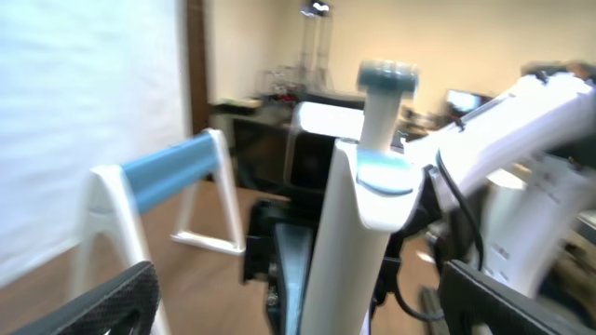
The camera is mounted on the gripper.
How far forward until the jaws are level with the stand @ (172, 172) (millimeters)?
349 mm
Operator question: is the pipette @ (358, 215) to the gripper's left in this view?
no
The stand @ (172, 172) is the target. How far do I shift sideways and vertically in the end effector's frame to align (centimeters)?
21.5 cm to the left, then 15.0 cm down
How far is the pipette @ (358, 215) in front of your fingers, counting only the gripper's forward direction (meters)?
0.018 m
